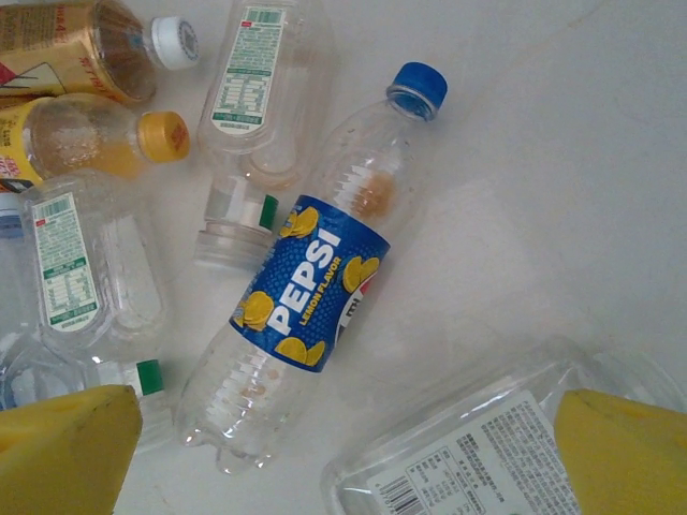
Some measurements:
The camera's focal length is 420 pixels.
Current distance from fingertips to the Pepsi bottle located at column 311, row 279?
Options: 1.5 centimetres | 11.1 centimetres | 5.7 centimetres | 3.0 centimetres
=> 11.1 centimetres
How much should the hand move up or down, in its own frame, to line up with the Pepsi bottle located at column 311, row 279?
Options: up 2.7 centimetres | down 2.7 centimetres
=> down 2.7 centimetres
